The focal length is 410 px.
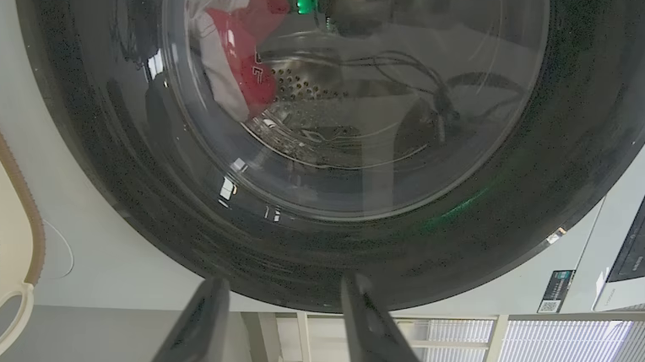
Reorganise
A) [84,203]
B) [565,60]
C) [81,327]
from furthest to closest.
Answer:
[81,327] → [84,203] → [565,60]

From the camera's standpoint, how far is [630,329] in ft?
5.263

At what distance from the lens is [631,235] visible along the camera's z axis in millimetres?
431

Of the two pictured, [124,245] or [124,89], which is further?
[124,245]

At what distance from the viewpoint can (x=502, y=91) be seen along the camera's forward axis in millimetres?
369

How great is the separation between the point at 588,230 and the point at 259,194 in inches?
13.37

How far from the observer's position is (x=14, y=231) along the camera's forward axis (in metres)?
0.415

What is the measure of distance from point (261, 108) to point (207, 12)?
0.113 m

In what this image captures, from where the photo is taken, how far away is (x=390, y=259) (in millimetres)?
401

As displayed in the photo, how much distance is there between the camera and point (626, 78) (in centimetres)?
31.2

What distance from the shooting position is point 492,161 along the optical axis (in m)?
0.374

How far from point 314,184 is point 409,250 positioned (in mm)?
121

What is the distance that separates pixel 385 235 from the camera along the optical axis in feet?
1.325

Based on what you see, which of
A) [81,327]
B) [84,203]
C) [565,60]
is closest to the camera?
[565,60]

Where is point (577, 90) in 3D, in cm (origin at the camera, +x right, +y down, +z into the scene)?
(19.6, -6.8, 33.4)

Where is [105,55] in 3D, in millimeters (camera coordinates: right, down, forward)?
(-170, -99, 329)

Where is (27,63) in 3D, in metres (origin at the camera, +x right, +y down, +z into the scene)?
(-0.271, -0.109, 0.375)

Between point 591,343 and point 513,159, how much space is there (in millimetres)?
1754

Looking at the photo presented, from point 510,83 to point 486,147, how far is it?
5.4 centimetres

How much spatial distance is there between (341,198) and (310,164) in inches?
2.19

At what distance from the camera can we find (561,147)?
1.146 ft

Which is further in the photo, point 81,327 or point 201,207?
point 81,327
